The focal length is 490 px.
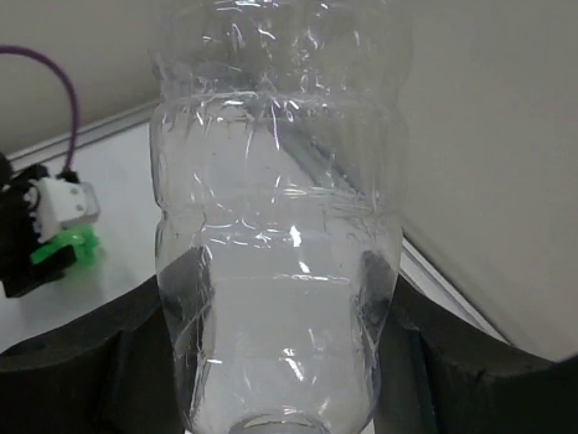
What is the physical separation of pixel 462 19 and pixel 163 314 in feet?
1.49

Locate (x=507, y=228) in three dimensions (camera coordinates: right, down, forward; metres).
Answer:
(0.246, 0.013, 0.540)

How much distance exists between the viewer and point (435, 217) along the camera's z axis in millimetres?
639

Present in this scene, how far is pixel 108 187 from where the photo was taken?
74.8 cm

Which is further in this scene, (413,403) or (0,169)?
(0,169)

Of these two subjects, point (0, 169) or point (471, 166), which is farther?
point (471, 166)

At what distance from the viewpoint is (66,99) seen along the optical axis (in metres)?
0.82

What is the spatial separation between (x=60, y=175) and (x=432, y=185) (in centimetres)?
43.9

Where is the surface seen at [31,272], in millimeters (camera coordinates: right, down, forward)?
(-292, 62, 560)

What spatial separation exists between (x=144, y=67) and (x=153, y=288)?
834mm

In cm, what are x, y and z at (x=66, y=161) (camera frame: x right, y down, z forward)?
(-34.4, -8.6, 75.5)

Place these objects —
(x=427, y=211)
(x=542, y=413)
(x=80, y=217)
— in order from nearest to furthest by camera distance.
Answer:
1. (x=542, y=413)
2. (x=80, y=217)
3. (x=427, y=211)

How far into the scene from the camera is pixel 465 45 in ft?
1.53

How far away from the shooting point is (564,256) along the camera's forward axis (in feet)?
1.60

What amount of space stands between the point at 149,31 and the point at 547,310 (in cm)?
73.1

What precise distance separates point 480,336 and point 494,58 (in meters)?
0.43

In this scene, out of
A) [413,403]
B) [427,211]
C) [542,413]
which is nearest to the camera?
[542,413]

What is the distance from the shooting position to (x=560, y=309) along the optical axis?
1.736 ft

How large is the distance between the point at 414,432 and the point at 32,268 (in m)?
0.58

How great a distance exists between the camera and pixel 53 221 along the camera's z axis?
516 mm

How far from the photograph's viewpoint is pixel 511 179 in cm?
50.0

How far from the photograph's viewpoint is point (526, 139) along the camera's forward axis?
0.46 m

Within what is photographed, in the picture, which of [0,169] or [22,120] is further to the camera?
[22,120]
